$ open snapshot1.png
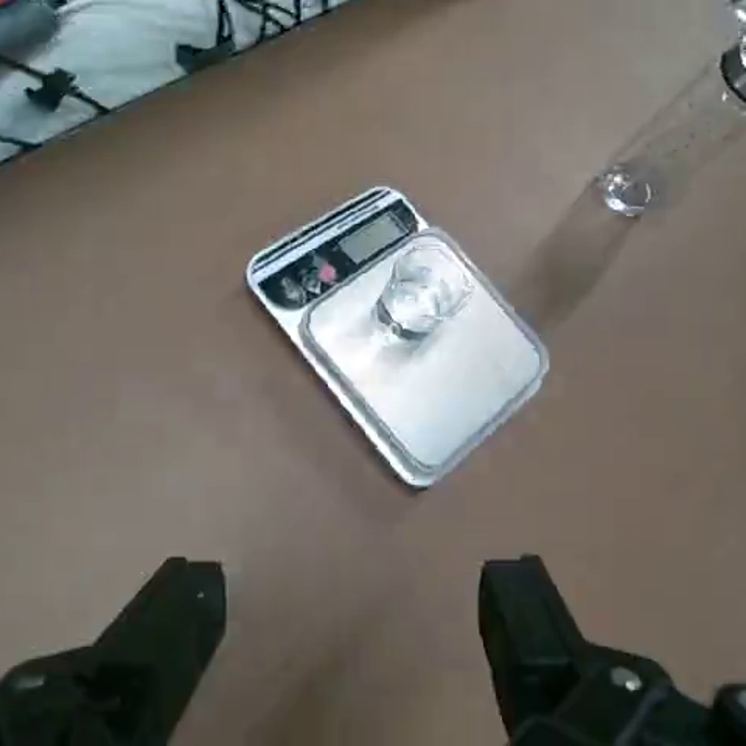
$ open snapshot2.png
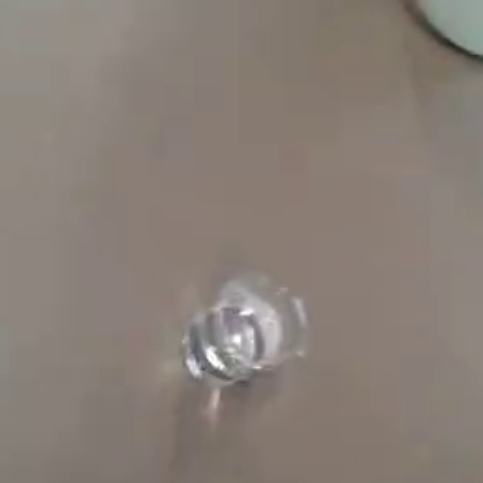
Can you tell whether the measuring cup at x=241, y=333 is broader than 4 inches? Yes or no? no
